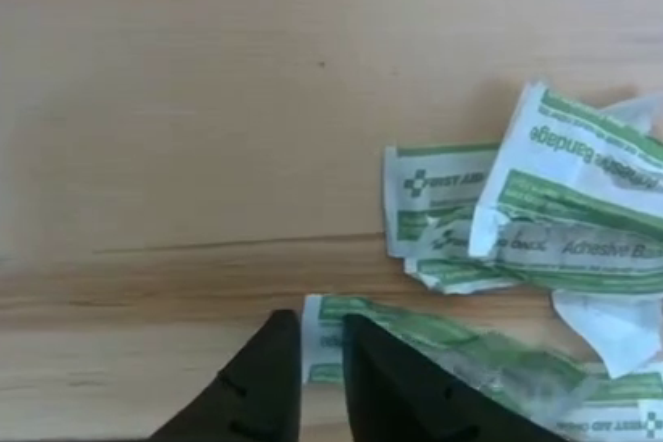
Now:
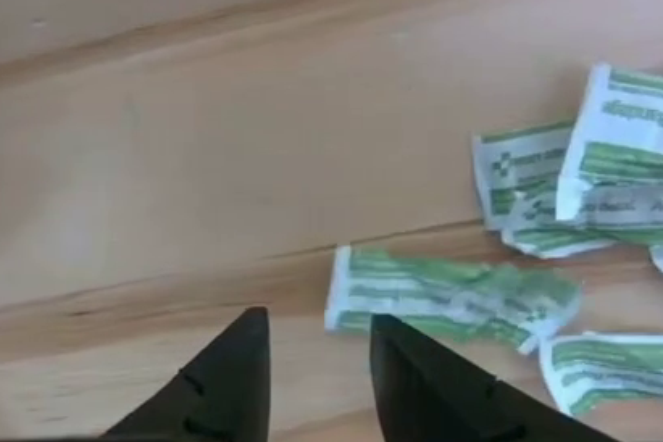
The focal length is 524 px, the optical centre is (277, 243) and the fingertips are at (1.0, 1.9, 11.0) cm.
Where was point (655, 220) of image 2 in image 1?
[563, 263]
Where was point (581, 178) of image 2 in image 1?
[499, 210]
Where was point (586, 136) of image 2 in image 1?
[509, 163]
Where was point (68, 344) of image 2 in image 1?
out of view
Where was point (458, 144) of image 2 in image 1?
[369, 151]
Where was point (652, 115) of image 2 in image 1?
[579, 149]
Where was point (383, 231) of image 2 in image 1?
[263, 236]
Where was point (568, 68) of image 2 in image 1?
[497, 81]
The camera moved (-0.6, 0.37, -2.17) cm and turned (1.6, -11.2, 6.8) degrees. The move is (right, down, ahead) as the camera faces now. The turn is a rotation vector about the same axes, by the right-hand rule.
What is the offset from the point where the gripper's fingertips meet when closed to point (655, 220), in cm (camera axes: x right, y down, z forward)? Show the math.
Match in image 1: (563, 263)
Lens distortion: small
Without the rotation = (563, 263) rotated by (-1.6, 11.2, -6.8) degrees = (715, 236)
Disparity in x = 715 − 655 = 60 px
Pixels from centre = 715 − 277 = 438 px
Depth = (focal length × move right − pixels from centre × move ahead) / disparity = (524 × (-0.6) − 438 × (-2.17)) / 60 = (-314.4 − (-950.46)) / 60 = 636.06 / 60 = 10.6 cm
Right of the camera ≈ 7.8 cm
Down from the camera ≈ -0.5 cm
Offset = (right, down, depth) − fingertips = (7.8, -0.5, 10.6) − (1.0, 1.9, 11.0) = (6.8, -2.4, -0.4) cm
Between the fingers? no
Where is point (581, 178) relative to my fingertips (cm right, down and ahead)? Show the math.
Match in image 1: (499, 210)
Lens distortion: small
Without the rotation = (499, 210) rotated by (-1.6, 11.2, -6.8) degrees = (626, 186)
Disparity in x = 626 − 581 = 45 px
Pixels from centre = 626 − 277 = 349 px
Depth = (focal length × move right − pixels from centre × move ahead) / disparity = (524 × (-0.6) − 349 × (-2.17)) / 45 = (-314.4 − (-757.33)) / 45 = 442.93 / 45 = 9.8 cm
Right of the camera = (x − centre x) × depth / focal length = (581 − 277) × 9.8 / 524 = 5.7 cm
Down from the camera = (y − centre y) × depth / focal length = (178 − 243) × 9.8 / 524 = -1.2 cm
Offset = (right, down, depth) − fingertips = (5.7, -1.2, 9.8) − (1.0, 1.9, 11.0) = (4.7, -3.1, -1.2) cm
Between the fingers? no
